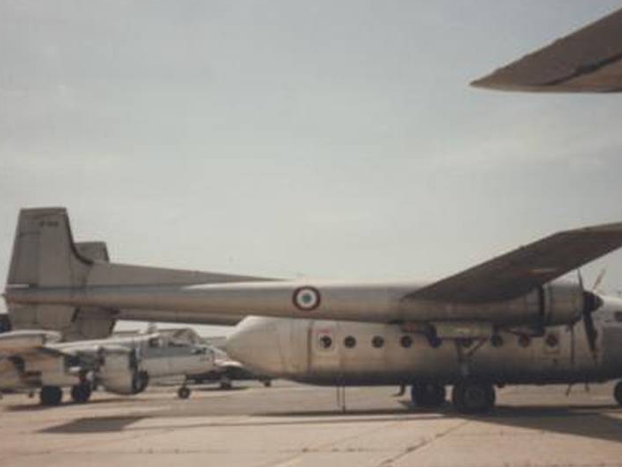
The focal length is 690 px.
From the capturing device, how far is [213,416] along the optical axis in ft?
63.5

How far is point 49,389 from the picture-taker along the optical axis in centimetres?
3141

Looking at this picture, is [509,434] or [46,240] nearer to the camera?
[509,434]

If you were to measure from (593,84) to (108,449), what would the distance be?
9.91 m

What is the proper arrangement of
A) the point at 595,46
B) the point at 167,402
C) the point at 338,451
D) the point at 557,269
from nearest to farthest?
the point at 595,46
the point at 338,451
the point at 557,269
the point at 167,402

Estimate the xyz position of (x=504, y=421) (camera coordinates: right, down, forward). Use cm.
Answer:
(424, 412, 1484)

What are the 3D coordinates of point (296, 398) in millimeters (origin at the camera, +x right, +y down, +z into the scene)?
(-584, 7006, 29156)

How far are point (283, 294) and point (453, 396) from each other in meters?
5.21

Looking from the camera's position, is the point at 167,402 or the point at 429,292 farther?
the point at 167,402

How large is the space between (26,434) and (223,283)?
5.83 metres

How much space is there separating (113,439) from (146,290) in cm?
532

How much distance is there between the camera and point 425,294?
18.0 m

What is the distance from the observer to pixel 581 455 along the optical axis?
9.29 metres

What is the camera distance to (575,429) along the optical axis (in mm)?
12642

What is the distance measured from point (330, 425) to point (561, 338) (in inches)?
313

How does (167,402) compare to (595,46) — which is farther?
(167,402)

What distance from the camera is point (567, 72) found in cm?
522

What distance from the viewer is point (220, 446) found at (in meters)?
11.9

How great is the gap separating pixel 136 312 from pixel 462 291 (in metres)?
8.97

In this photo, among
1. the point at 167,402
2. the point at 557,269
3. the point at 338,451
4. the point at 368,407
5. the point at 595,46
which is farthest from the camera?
the point at 167,402

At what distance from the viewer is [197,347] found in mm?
37514

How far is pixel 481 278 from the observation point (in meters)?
16.6

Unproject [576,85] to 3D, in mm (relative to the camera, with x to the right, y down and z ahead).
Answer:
(2145, -1193, 5481)
